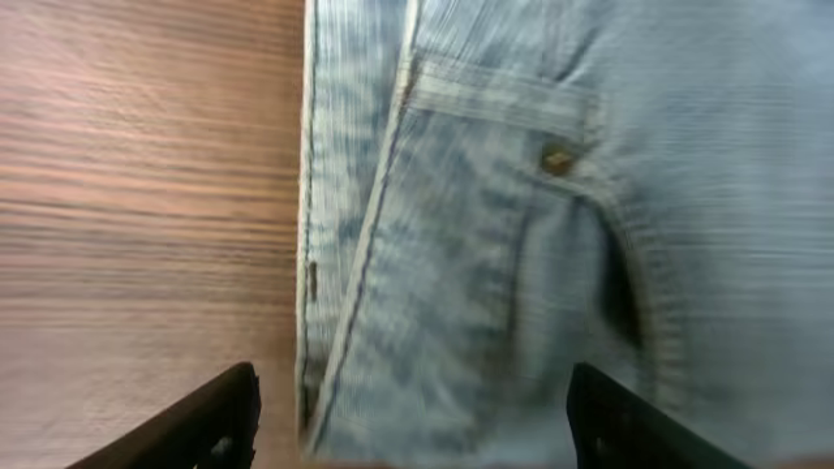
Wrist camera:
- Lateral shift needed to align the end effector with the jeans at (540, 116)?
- Maybe 3.5cm right.
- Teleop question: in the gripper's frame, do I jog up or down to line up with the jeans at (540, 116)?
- Move up.
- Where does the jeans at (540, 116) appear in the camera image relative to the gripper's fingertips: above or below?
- In the camera image, the jeans at (540, 116) is above the gripper's fingertips.
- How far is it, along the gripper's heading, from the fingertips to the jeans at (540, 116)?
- Around 5.0cm to go.
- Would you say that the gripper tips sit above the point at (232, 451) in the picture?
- Yes.
